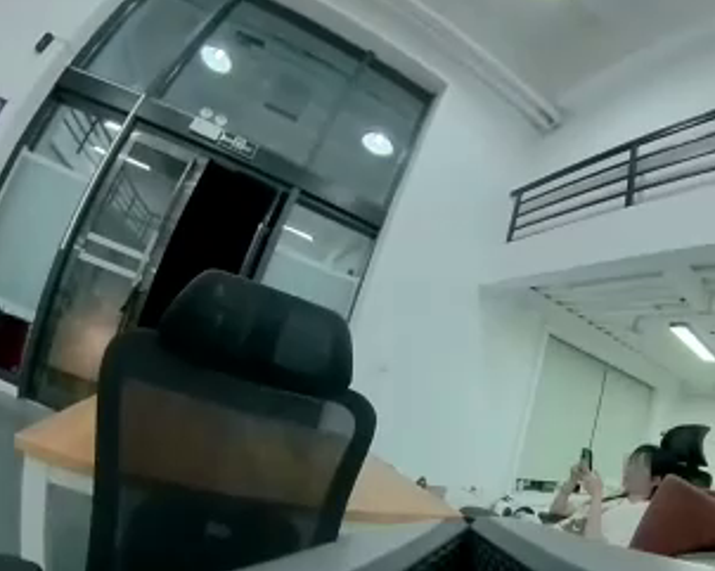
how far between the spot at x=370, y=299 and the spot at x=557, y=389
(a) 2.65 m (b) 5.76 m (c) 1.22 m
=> a
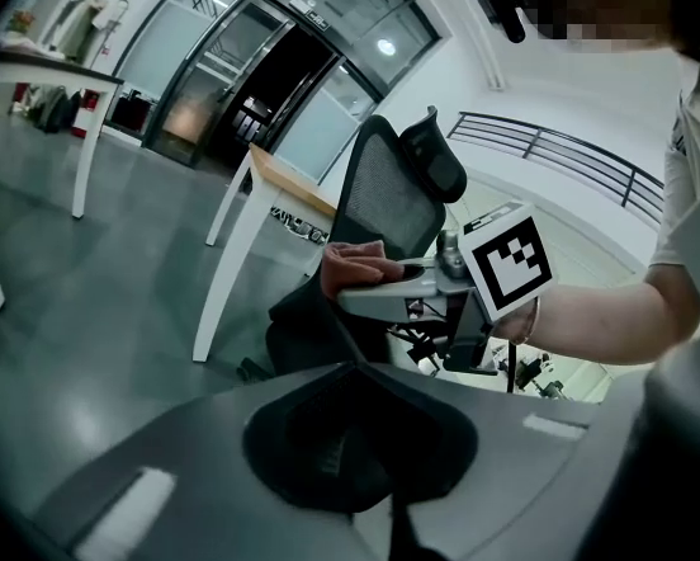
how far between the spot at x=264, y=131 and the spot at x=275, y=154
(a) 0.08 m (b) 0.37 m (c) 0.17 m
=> b
